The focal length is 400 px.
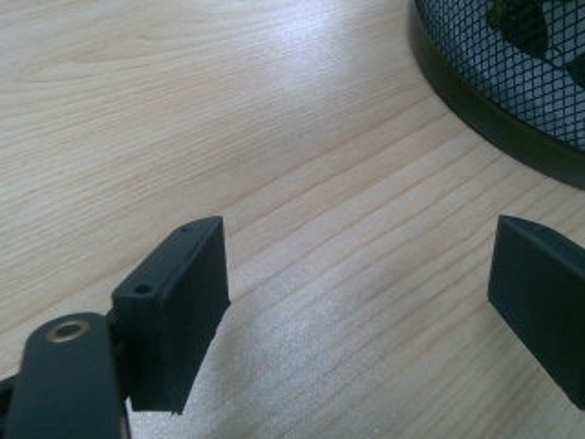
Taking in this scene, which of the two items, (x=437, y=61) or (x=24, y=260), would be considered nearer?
(x=24, y=260)

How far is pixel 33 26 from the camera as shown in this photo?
0.679 ft

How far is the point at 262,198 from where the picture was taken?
6.04 inches

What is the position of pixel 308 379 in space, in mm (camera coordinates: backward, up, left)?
(-121, -49, -5)

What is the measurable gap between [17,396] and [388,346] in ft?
0.326

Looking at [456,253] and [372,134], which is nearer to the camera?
[456,253]

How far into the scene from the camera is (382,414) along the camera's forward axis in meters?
0.115

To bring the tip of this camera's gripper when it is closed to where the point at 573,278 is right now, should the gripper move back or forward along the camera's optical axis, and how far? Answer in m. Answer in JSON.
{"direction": "back", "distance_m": 0.044}

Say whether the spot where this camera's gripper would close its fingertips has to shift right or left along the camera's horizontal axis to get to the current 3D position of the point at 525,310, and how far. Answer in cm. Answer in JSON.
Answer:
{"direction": "right", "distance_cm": 3.3}

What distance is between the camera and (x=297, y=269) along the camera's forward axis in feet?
0.454

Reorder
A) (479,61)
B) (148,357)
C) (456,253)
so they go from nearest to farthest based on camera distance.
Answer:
1. (148,357)
2. (456,253)
3. (479,61)

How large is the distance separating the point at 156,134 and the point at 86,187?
0.113 feet

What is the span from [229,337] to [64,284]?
5.9 cm

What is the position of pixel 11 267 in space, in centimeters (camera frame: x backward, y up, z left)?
(-14.0, -1.6, 9.5)

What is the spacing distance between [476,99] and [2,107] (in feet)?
0.669

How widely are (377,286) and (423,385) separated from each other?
1.33 inches

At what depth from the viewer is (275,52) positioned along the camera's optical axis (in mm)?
197

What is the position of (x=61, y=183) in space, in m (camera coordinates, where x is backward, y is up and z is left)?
(-0.157, 0.014, 0.088)

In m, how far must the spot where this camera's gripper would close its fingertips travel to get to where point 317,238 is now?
0.033

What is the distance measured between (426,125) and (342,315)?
3.74 inches

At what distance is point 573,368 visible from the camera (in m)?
0.068

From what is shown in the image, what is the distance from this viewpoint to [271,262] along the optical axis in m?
0.140

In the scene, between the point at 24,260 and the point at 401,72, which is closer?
the point at 24,260

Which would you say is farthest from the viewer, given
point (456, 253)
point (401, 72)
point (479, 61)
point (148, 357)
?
point (401, 72)

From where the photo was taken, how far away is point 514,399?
0.380ft

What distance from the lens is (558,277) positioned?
2.85 inches

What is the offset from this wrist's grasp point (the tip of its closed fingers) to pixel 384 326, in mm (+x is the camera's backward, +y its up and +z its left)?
(-15, -27, -13)
